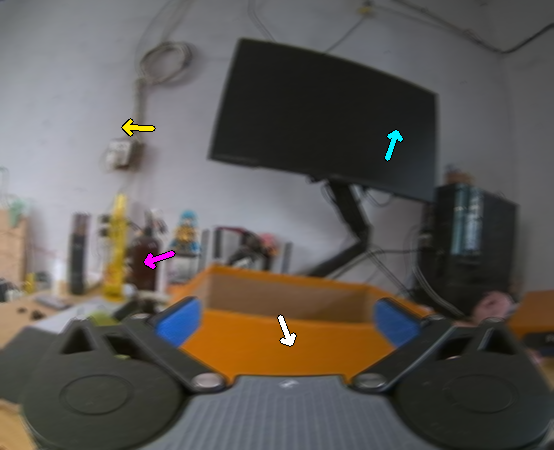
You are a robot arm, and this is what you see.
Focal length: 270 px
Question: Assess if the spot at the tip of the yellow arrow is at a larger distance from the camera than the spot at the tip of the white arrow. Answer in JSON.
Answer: {"answer": true}

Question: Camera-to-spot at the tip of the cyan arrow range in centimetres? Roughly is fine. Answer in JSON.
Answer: {"answer_cm": 65}

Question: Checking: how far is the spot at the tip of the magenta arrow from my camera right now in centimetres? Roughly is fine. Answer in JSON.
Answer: {"answer_cm": 56}

